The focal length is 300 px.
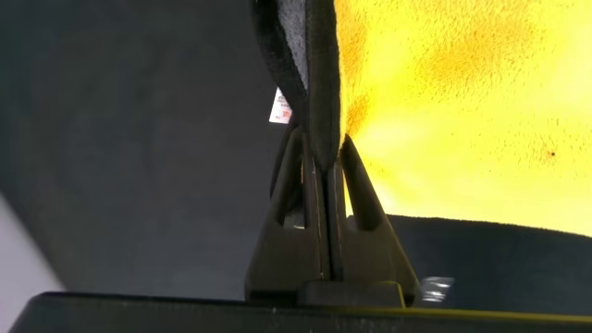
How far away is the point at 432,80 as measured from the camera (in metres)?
0.158

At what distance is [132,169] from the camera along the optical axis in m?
0.226

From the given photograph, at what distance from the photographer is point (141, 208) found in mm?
240

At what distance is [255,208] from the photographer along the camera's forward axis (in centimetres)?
21.8

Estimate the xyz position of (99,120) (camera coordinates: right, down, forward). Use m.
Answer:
(-0.138, -0.032, 0.214)

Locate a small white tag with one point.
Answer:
[280,105]

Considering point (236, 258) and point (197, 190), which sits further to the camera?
point (236, 258)

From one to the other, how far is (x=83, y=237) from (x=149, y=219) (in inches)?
3.07

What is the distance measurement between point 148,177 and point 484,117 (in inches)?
8.87

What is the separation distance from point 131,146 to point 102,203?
0.222 feet

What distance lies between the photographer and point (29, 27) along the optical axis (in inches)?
7.66

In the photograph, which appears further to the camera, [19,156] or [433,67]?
[19,156]

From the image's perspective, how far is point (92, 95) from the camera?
0.678 feet

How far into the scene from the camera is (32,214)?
0.877 ft

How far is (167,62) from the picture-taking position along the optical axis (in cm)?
18.7

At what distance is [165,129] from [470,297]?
0.823ft

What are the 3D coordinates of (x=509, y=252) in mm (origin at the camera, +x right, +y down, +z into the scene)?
(145, 58, 196)
